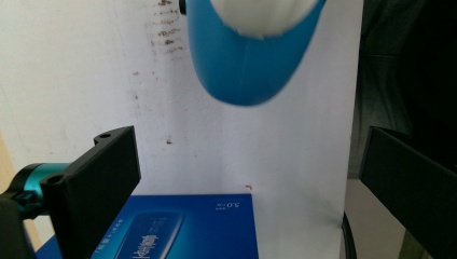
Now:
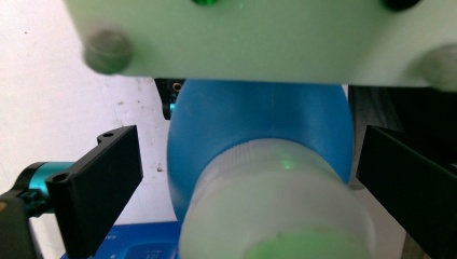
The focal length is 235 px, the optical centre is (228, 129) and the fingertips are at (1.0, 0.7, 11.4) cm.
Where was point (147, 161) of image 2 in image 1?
[157, 133]
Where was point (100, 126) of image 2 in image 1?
[115, 95]
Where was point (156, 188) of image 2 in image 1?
[165, 160]
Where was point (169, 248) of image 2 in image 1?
[175, 217]
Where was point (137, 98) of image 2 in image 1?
[152, 69]
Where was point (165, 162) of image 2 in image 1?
[175, 134]
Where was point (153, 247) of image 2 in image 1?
[159, 215]
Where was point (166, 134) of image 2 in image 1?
[178, 106]
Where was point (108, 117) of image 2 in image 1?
[123, 86]
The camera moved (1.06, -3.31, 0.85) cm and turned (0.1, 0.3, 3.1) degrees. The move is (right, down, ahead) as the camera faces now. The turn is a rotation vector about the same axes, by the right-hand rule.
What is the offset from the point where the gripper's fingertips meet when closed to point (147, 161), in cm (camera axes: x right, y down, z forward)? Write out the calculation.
In image 1: (157, 133)
Lens distortion: small
With the camera's turn undone = (157, 133) rotated by (-0.1, -0.3, -3.1) degrees = (156, 137)
Disparity in y = 137 - 161 = -24 px
Pixels from centre = 137 - 129 = 8 px
Depth = (focal length × move down - pixels from centre × move ahead) / disparity = (235 × (-3.31) - 8 × 0.85) / (-24) = (-777.85 - 6.8) / (-24) = -784.65 / (-24) = 32.7 cm
Right of the camera = (x - centre x) × depth / focal length = (147 - 228) × 32.7 / 235 = -11.3 cm
Down from the camera = (y - centre y) × depth / focal length = (161 - 129) × 32.7 / 235 = 4.5 cm
Offset = (right, down, depth) - fingertips = (-11.3, 4.5, 32.7) - (1.0, 0.7, 11.4) = (-12.3, 3.8, 21.3) cm
If I closed now, would that point be between the fingertips? no
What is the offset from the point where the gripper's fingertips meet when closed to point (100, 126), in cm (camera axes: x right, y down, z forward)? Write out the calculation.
In image 1: (115, 95)
Lens distortion: small
With the camera's turn undone = (115, 95) rotated by (-0.1, -0.3, -3.1) degrees = (112, 102)
Disparity in y = 102 - 126 = -24 px
Pixels from centre = 102 - 129 = -27 px
Depth = (focal length × move down - pixels from centre × move ahead) / disparity = (235 × (-3.31) - (-27) × 0.85) / (-24) = (-777.85 - (-22.95)) / (-24) = -754.9 / (-24) = 31.5 cm
Right of the camera = (x - centre x) × depth / focal length = (100 - 228) × 31.5 / 235 = -17.2 cm
Down from the camera = (y - centre y) × depth / focal length = (126 - 129) × 31.5 / 235 = -0.4 cm
Offset = (right, down, depth) - fingertips = (-17.2, -0.4, 31.5) - (1.0, 0.7, 11.4) = (-18.2, -1.1, 20.1) cm
If I closed now, would that point be between the fingertips? no
